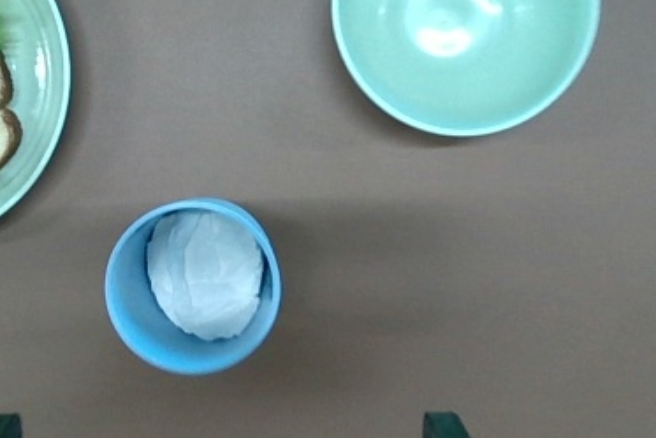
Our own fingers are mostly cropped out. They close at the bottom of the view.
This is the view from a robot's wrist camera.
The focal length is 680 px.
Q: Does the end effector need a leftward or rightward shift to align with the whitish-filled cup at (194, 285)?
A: Left.
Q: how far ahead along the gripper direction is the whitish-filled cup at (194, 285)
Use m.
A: 0.197 m.
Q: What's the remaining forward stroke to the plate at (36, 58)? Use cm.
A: 24.4 cm.
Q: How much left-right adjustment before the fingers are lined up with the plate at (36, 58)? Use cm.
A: 12.6 cm to the left.
